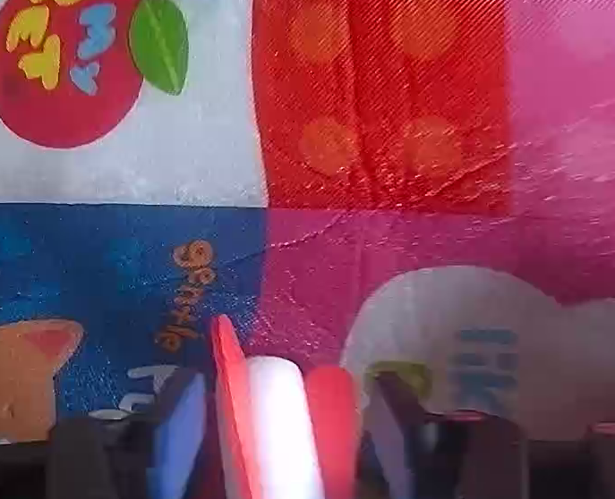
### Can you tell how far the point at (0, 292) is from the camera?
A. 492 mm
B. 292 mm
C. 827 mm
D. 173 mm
B

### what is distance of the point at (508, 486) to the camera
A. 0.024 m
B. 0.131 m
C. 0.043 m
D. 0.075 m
D

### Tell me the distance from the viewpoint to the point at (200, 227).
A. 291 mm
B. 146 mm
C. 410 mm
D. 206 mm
A

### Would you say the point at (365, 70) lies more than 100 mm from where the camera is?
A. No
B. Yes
B

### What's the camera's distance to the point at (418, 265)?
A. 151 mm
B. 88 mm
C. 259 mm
C

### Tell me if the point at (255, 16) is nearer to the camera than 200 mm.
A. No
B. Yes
A

